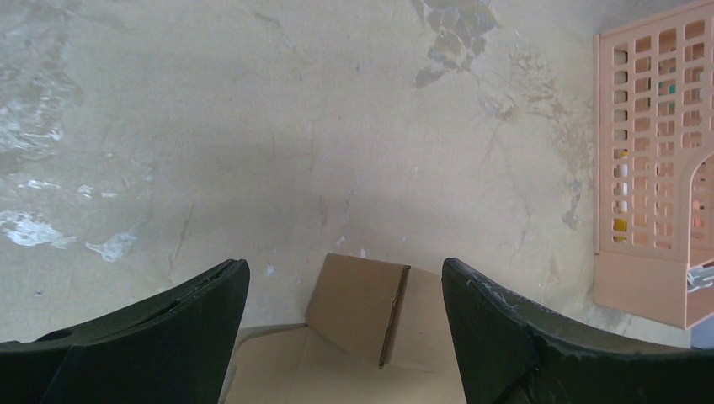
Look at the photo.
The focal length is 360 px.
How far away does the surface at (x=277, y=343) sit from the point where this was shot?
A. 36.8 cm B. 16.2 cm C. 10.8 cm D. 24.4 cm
D

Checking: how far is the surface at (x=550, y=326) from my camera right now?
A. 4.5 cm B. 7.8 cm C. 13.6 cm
B

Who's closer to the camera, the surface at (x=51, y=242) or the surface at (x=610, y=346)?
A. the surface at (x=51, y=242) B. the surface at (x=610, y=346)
B

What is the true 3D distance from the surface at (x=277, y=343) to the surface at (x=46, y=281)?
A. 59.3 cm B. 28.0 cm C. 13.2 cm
C

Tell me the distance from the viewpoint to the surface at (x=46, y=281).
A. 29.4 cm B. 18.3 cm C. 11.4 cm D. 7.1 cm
B

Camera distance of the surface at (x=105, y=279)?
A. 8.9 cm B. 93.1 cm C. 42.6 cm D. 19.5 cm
D

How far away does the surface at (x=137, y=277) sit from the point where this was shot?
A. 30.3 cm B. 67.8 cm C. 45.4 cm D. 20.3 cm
D

